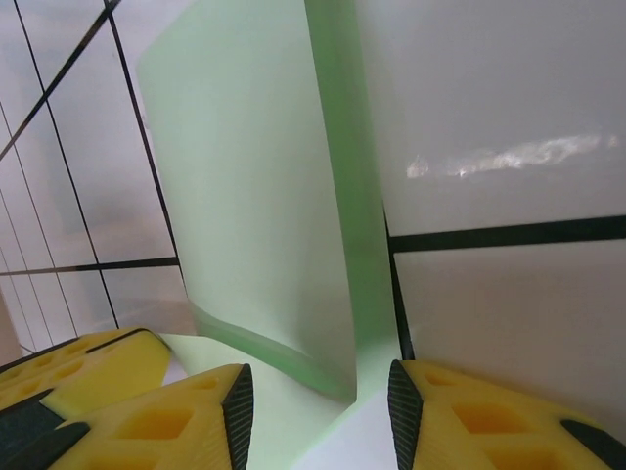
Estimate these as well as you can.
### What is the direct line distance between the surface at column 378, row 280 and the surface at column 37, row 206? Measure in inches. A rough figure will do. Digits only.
12

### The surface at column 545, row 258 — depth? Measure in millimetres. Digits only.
69

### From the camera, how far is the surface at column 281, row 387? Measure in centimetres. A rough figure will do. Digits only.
13

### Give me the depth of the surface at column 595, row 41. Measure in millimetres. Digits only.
57

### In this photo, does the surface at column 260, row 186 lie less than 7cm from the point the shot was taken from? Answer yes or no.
No.

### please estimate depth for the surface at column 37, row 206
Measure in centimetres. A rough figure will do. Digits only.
28

